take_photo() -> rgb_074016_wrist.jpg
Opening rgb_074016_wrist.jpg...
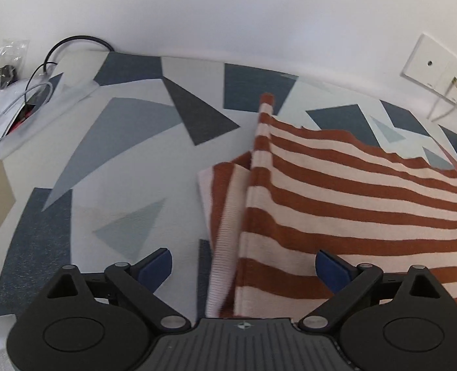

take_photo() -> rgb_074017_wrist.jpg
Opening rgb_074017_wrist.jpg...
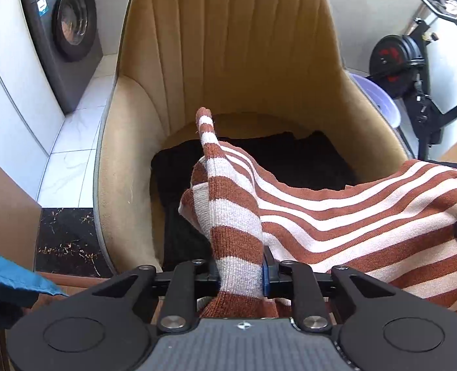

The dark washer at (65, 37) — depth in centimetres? 83.2 cm
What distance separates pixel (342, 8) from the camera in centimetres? 124.2 cm
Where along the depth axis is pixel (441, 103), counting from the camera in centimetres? 98.6 cm
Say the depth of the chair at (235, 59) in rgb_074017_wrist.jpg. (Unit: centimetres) 48.5 cm
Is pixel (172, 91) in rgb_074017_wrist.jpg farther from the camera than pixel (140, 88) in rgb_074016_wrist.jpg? Yes
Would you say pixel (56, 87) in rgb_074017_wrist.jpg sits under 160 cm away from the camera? Yes
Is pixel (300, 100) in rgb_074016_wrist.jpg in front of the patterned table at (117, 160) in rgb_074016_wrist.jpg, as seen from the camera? No
